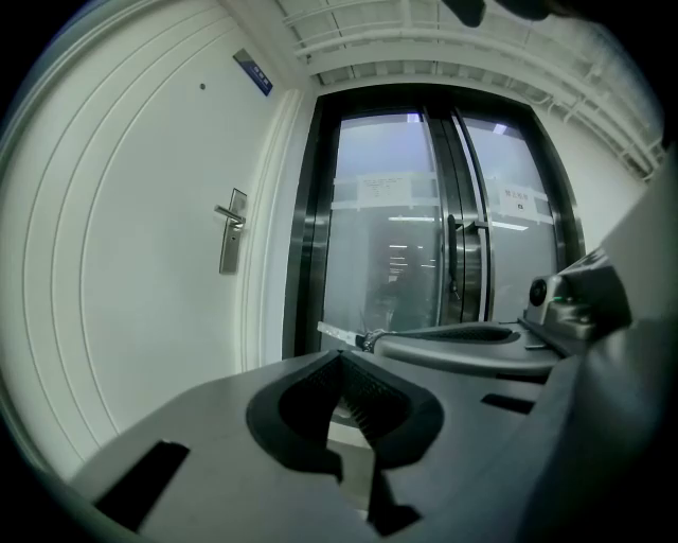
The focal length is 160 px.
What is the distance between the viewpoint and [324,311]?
0.899 meters

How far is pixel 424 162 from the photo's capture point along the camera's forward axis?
79.4 centimetres

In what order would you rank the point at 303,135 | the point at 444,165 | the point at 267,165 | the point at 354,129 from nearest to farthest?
the point at 267,165, the point at 444,165, the point at 303,135, the point at 354,129

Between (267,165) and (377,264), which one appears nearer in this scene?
(267,165)

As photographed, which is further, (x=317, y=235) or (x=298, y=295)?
(x=317, y=235)

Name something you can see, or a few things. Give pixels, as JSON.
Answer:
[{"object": "thin silvery key", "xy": [340, 333]}]

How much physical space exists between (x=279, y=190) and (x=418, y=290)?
2.834 feet

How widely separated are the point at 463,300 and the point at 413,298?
25.3 cm

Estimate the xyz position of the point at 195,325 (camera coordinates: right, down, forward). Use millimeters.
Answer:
(-465, 171, 398)

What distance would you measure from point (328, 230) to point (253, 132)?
2.088 ft

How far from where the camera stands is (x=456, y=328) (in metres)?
0.092

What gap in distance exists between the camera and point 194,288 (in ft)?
1.318

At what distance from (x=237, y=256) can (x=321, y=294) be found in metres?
0.495

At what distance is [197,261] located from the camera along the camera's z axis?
411 mm

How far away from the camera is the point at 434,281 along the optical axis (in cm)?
75.3

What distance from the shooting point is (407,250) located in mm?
800

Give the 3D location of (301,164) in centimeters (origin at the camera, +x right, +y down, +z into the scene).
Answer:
(-23.9, -66.8, 87.4)

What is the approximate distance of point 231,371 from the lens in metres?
0.514
